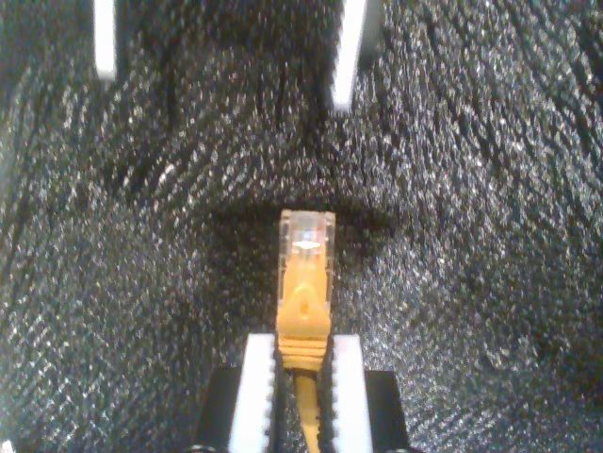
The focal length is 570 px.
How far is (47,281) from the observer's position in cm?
41.3

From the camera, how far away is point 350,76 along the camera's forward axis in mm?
423

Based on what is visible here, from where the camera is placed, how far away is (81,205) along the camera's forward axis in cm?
41.8

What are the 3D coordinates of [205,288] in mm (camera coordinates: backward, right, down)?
(-405, -72, 45)

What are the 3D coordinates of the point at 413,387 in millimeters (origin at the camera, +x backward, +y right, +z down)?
(-393, 71, 111)

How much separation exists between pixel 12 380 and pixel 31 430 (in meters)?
0.04

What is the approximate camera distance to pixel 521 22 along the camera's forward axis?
0.42 meters

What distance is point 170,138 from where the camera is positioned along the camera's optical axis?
16.56 inches

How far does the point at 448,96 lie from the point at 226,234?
0.19 meters

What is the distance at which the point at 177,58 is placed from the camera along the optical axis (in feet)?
1.40

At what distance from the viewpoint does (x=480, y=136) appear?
41.8cm

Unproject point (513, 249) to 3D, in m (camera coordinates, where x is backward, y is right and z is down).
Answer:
(-0.408, 0.145, 0.018)

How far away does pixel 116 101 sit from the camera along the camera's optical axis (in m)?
0.42

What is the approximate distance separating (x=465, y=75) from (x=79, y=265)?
12.25 inches

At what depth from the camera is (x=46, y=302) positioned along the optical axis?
1.349 feet

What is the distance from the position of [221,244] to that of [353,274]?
0.315 ft

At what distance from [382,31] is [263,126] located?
11.3cm

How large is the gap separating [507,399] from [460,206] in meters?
0.14
